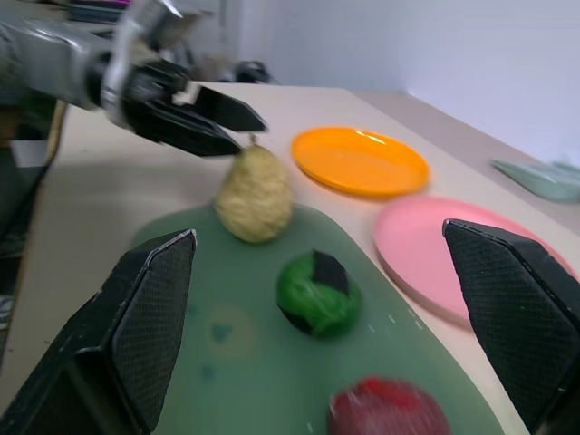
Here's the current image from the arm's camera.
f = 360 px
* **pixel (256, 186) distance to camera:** 302 mm.
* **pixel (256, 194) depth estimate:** 303 mm.
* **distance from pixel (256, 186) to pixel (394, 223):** 179 mm.
